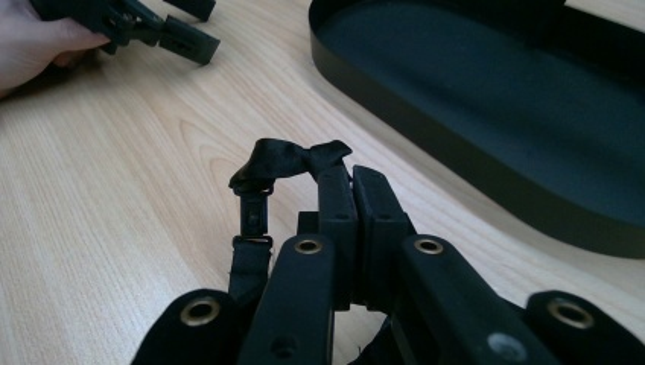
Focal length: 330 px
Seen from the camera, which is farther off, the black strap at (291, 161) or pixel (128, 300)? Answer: Pixel (128, 300).
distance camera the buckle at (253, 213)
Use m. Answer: 0.131 m.
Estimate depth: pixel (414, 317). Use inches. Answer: 2.7 in.
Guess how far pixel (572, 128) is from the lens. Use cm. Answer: 20.7 cm.
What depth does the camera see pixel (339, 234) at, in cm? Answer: 8.0 cm.
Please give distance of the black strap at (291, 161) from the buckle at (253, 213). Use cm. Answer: 2.8 cm.
